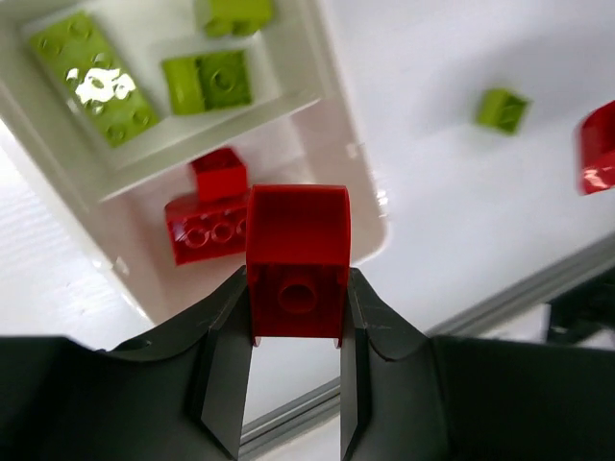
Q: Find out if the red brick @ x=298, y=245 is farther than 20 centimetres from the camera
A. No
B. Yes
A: A
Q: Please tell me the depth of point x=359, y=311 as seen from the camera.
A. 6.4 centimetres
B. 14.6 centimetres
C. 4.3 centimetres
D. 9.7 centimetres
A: D
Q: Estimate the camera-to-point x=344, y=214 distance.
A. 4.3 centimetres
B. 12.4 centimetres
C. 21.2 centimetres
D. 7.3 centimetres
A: B
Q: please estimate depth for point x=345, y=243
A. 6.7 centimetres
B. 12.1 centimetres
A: B
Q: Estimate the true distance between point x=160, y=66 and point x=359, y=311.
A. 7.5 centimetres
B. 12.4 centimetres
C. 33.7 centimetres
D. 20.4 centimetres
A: D
